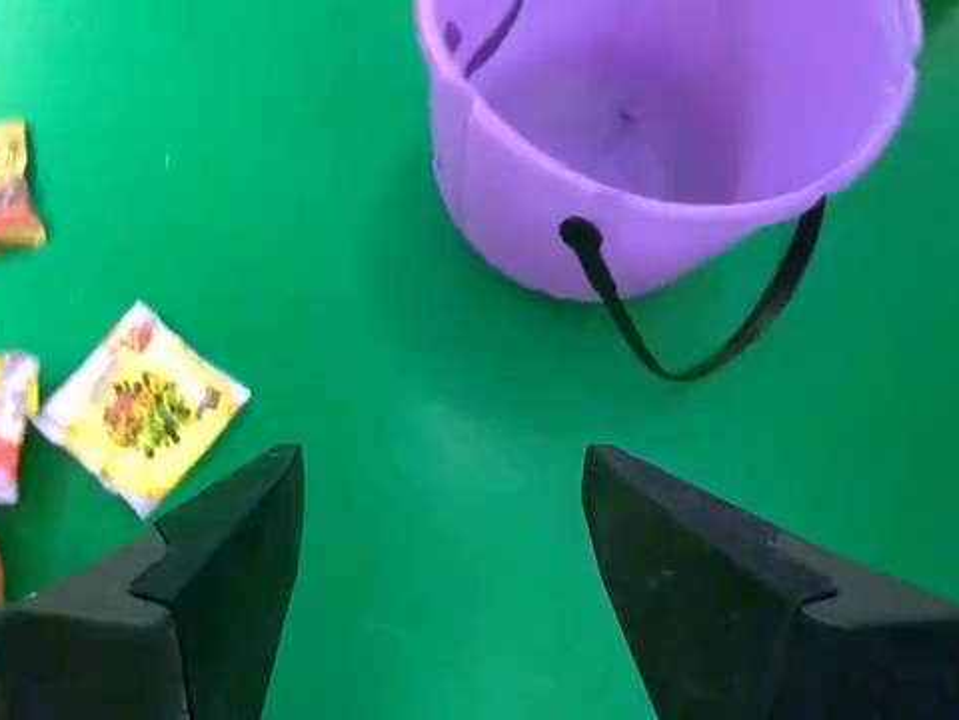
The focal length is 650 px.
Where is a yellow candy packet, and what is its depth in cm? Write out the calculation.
Position in the image: (142, 409)
Edge pixels: (90, 469), (192, 349)
Size in the image = √((192 - 90)² + (469 - 349)²) = 157 px
Actual size ≈ 7.6 cm
Depth = focal length · actual size / size in the image = 650 · 7.6 / 157 = 31.5 cm
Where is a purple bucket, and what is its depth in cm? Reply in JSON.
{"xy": [658, 123], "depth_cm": 34.8}
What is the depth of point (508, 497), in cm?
31.9
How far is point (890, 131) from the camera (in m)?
0.214
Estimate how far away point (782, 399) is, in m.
0.332
